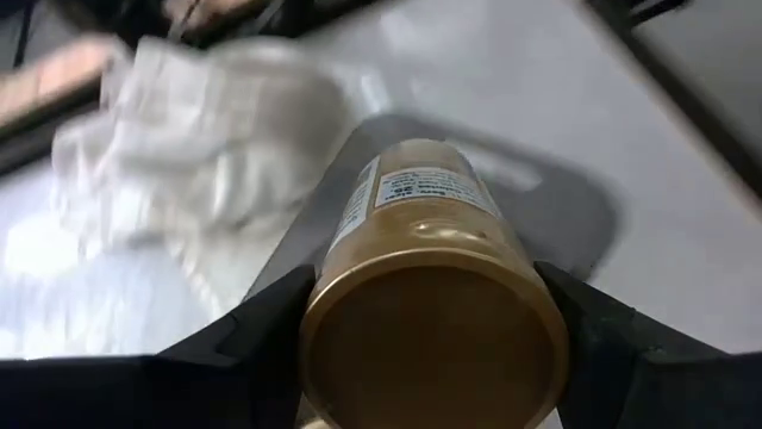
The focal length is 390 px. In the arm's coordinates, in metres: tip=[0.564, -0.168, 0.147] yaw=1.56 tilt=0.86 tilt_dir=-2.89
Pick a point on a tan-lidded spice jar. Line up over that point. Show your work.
Tan-lidded spice jar: pixel (431, 298)
Where the gripper would land: (419, 285)
Error right in the picture ≈ 0.009 m
Error up in the picture ≈ -0.014 m
Picture right, in the arm's axes = (cos(yaw), sin(yaw)) = (cos(1.56), sin(1.56)) = (0.011, 1.000)
Picture up, in the arm's axes = (-sin(yaw), cos(yaw)) = (-1.000, 0.011)
Move = error right × picture right + error up × picture up = 0.009 × (0.011, 1.000) + (-0.014) × (-1.000, 0.011) = (0.014, 0.009) m
New position = tip + move = (0.564, -0.168) + (0.014, 0.009) = (0.578, -0.159) m
Distance to move = √(0.014² + 0.009²) = 0.017 m
Lined up before moving (within 0.02 m)? 0.017 < 0.02, so yes
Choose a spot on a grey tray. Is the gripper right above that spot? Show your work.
Grey tray: pixel (560, 209)
Where the gripper would land: (419, 285)
Error right in the picture ≈ 0.067 m
Error up in the picture ≈ 0.087 m
Picture right, in the arm's axes = (cos(yaw), sin(yaw)) = (cos(1.56), sin(1.56)) = (0.011, 1.000)
Picture up, in the arm's axes = (-sin(yaw), cos(yaw)) = (-1.000, 0.011)
Move = error right × picture right + error up × picture up = 0.067 × (0.011, 1.000) + 0.087 × (-1.000, 0.011) = (-0.086, 0.068) m
New position = tip + move = (0.564, -0.168) + (-0.086, 0.068) = (0.478, -0.100) m
Distance to move = √((-0.086)² + 0.068²) = 0.110 m
Lined up (within 0.02 m)? 0.110 ≥ 0.02, so no
